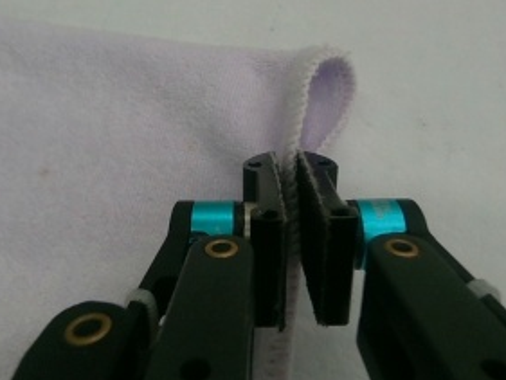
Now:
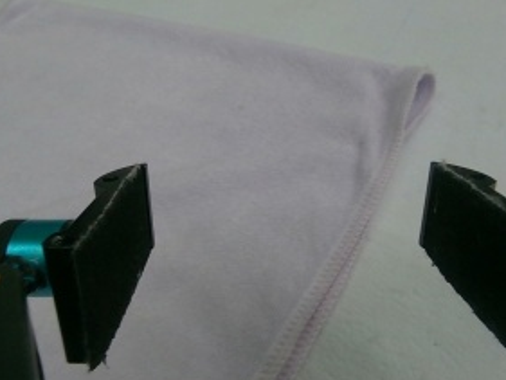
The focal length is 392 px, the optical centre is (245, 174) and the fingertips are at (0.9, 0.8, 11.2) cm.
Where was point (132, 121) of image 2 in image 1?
out of view
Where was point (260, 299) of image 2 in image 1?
out of view
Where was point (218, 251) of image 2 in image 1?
out of view
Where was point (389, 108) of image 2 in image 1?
[281, 127]
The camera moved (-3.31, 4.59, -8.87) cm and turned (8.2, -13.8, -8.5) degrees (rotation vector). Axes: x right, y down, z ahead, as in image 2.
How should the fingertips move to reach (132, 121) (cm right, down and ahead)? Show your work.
Same point in image 1: out of view, so can't triangulate
Estimated depth ≈ 24.2 cm
Right of the camera = (x - centre x) · depth / focal length = (132 - 245) · 24.2 / 392 = -7.0 cm
Down from the camera = (y - centre y) · depth / focal length = (121 - 174) · 24.2 / 392 = -3.3 cm
From the fingertips = (right, down, depth) - fingertips = (-7.0, -3.3, 24.2) - (0.9, 0.8, 11.2) = (-7.9, -4.1, 13.0) cm
Between the fingers? no
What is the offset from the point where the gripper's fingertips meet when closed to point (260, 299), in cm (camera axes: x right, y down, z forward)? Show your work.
Same point in image 1: out of view, so can't triangulate
Estimated depth ≈ 15.8 cm
Right of the camera = (x - centre x) · depth / focal length = (260 - 245) · 15.8 / 392 = 0.6 cm
Down from the camera = (y - centre y) · depth / focal length = (299 - 174) · 15.8 / 392 = 5.0 cm
From the fingertips = (right, down, depth) - fingertips = (0.6, 5.0, 15.8) - (0.9, 0.8, 11.2) = (-0.3, 4.2, 4.6) cm
Between the fingers? no
